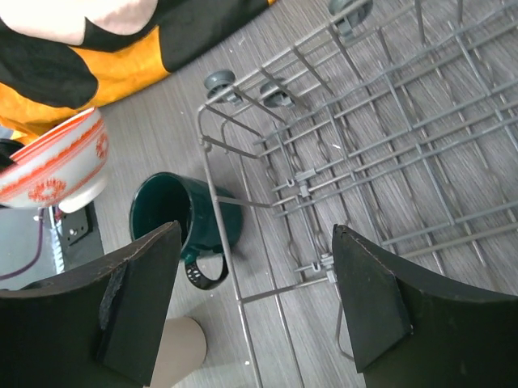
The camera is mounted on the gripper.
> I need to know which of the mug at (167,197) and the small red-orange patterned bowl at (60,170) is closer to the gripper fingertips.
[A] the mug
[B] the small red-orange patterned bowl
[B] the small red-orange patterned bowl
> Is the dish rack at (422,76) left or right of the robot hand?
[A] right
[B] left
[A] right
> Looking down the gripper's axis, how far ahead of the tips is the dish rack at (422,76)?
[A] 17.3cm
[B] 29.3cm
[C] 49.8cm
[A] 17.3cm
